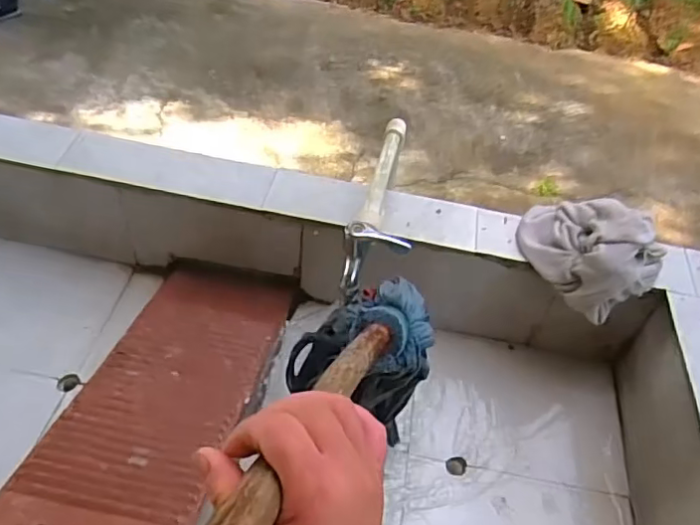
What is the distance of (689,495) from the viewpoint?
0.629 metres

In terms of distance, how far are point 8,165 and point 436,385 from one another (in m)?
0.683

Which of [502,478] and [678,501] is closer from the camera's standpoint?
[678,501]

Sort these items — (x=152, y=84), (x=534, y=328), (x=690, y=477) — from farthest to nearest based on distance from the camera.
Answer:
(x=152, y=84) → (x=534, y=328) → (x=690, y=477)

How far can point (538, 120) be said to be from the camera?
252.8cm

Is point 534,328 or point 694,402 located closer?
point 694,402

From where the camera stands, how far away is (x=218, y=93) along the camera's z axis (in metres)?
2.460

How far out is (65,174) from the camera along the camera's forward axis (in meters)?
0.827

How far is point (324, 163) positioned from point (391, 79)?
0.673 m

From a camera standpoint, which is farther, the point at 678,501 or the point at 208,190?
the point at 208,190

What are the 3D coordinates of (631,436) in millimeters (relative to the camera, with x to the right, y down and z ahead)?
(391, 241, 809)

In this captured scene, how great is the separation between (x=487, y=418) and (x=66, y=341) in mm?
614

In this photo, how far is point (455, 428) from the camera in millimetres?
812

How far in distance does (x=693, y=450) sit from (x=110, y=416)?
0.642 m

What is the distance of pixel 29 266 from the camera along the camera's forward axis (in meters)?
0.928

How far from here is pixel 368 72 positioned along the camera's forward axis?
104.30 inches

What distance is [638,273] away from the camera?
0.723m

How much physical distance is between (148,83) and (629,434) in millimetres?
2235

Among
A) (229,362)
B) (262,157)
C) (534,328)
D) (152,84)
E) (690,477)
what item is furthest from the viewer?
(152,84)

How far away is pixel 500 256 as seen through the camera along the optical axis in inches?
30.87

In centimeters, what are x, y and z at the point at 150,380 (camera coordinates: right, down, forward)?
(-24.0, 14.2, 70.1)

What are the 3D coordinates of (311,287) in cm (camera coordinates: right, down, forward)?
(-5.9, 3.9, 89.6)

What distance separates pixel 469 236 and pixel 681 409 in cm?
32.6
